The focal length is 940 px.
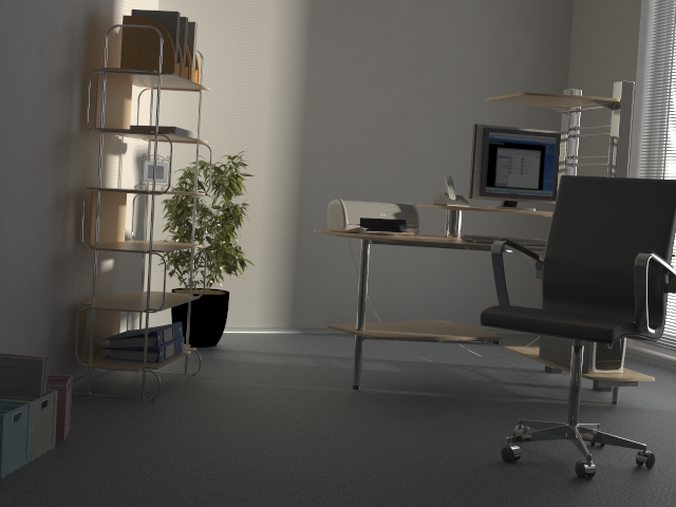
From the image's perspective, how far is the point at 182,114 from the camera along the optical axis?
5.79 metres

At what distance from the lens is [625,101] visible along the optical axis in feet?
15.1

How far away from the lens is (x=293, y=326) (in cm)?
612

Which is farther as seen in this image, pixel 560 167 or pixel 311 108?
pixel 311 108

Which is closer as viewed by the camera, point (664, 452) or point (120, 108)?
point (664, 452)

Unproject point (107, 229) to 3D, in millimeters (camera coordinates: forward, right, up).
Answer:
(4272, -1040, 108)

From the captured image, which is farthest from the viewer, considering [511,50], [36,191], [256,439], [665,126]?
[511,50]

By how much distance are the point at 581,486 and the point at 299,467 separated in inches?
36.8

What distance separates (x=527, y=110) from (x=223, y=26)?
7.24 ft

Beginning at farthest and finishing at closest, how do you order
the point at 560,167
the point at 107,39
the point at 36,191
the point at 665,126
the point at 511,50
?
1. the point at 511,50
2. the point at 665,126
3. the point at 560,167
4. the point at 107,39
5. the point at 36,191

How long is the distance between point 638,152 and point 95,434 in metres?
3.97

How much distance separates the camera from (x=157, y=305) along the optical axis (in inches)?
162

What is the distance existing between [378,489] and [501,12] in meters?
4.34

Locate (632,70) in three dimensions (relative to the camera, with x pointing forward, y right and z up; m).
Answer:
(5.92, 1.89, 1.18)

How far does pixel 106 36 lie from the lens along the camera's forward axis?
3.95 m

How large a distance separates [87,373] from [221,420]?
93 centimetres

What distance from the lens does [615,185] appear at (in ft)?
11.8

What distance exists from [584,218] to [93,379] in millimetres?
2311

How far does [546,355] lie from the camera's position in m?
4.75

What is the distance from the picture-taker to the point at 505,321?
3.24 metres

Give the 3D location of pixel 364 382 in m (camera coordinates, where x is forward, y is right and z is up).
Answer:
(4.60, 0.13, -0.63)

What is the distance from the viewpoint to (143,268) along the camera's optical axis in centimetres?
457

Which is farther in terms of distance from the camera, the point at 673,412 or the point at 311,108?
the point at 311,108
